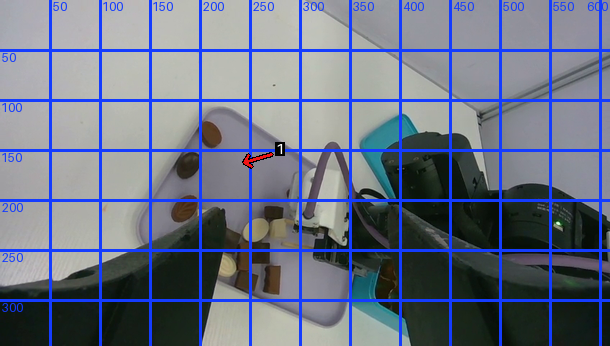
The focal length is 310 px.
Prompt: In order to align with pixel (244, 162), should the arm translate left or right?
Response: Left

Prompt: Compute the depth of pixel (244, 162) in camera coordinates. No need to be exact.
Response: 17 inches

